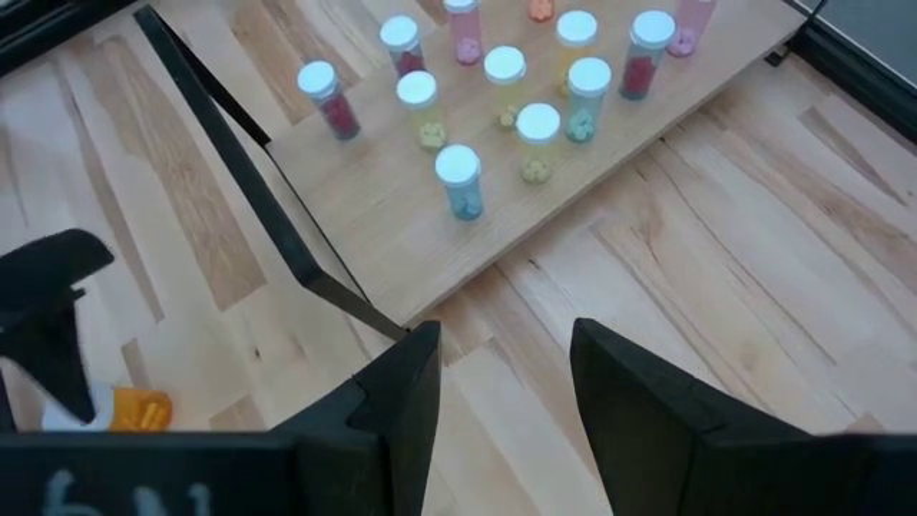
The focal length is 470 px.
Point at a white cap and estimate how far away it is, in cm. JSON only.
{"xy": [539, 116], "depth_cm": 29.1}
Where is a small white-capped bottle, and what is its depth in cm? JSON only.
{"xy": [505, 62], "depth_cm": 30.9}
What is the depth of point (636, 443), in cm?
7.2
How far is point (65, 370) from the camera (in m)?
0.27
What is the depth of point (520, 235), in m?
0.33
